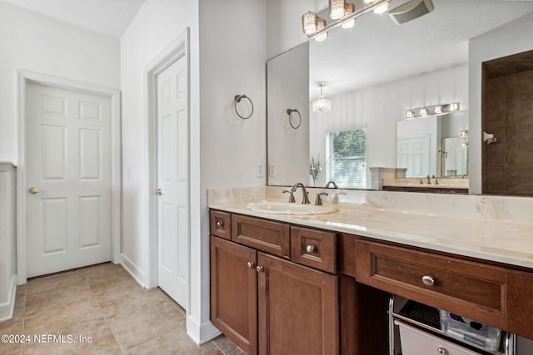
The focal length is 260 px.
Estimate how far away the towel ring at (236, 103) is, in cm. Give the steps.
Opposite edges: (243, 94), (243, 119)
Physical size ~ 18.5 cm
Size in the image = 119 - 94 = 25 px
Distance = focal length * physical size / size in the image = 260 * 18.5 / 25 = 192.4 cm
